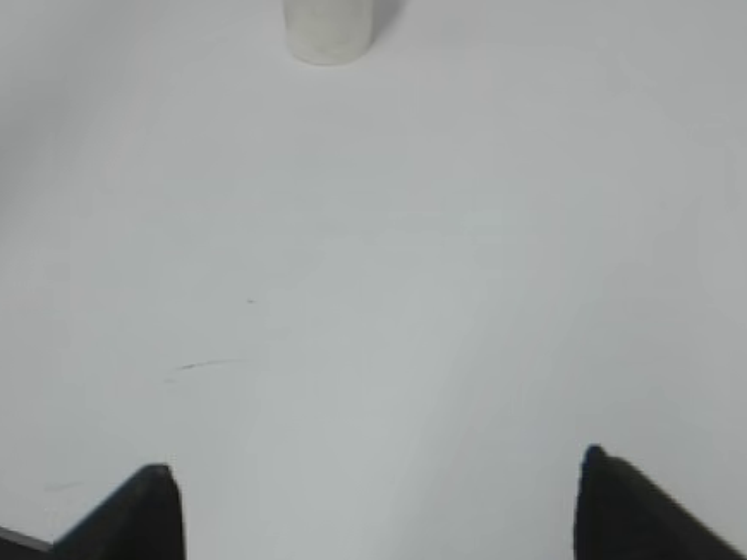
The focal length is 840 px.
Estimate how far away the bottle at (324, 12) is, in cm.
49.8
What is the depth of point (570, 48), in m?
0.535
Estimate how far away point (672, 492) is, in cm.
36.1
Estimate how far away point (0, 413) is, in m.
0.373
